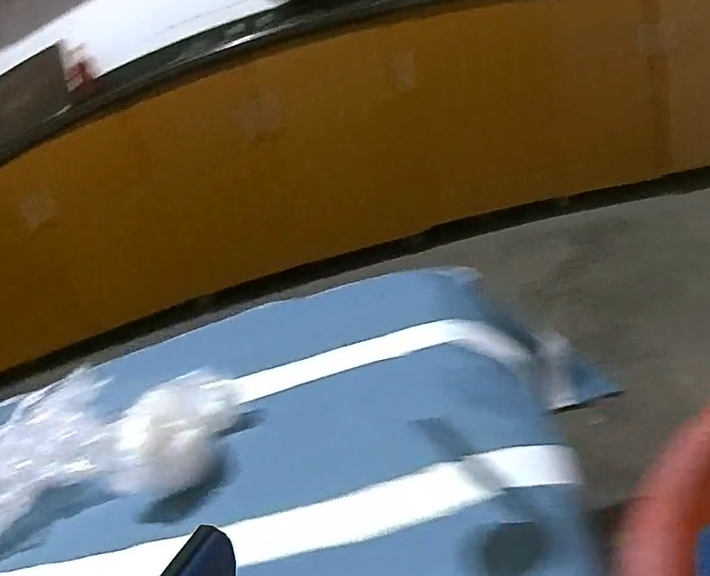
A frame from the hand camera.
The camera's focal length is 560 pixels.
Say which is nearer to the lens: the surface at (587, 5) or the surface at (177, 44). the surface at (587, 5)
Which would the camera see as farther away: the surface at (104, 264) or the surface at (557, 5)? the surface at (104, 264)
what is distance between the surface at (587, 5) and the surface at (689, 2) 0.36 meters
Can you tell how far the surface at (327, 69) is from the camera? 1.45 meters
